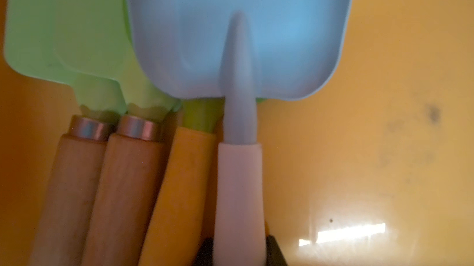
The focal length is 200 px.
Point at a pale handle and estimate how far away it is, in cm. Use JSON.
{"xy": [247, 235], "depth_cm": 7.2}
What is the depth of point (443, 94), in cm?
8.3
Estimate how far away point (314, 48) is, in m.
0.081
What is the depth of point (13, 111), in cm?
8.6
